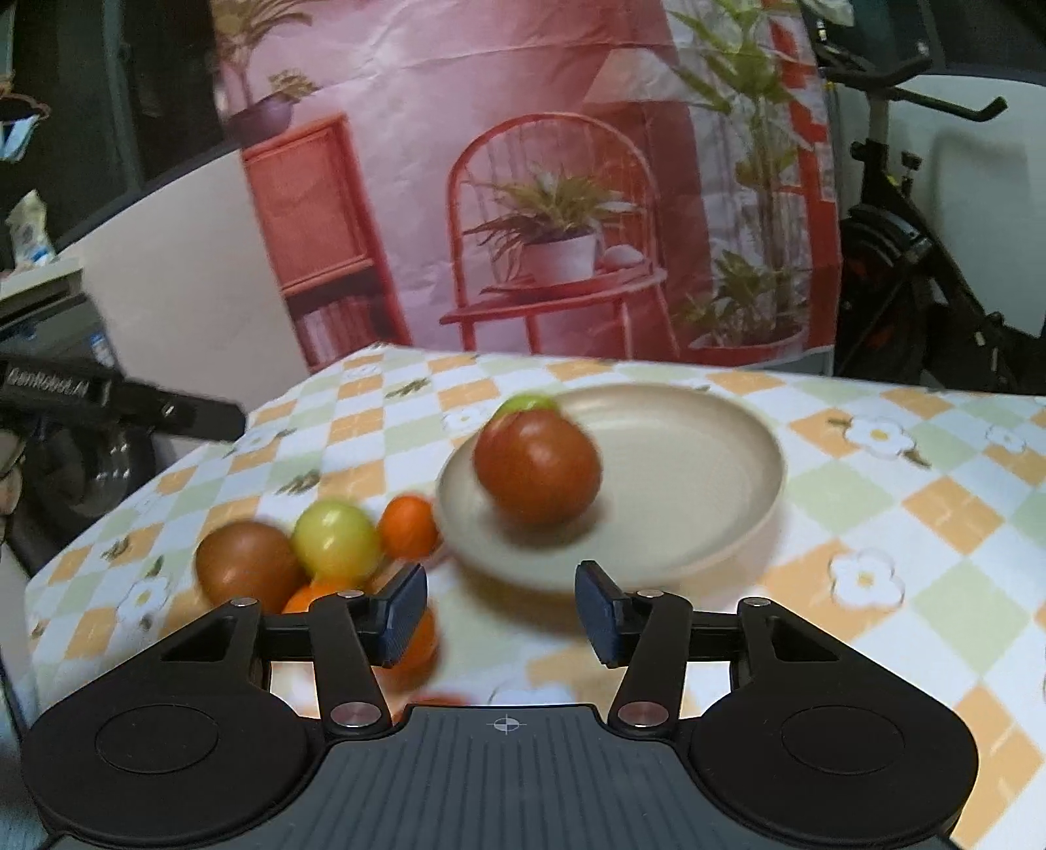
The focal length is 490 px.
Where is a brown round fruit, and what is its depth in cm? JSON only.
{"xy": [539, 467], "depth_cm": 22.9}
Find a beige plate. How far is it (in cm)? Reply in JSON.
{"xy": [691, 467], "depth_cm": 27.2}
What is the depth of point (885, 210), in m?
0.77
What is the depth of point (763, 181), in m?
0.81
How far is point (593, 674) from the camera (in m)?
0.18
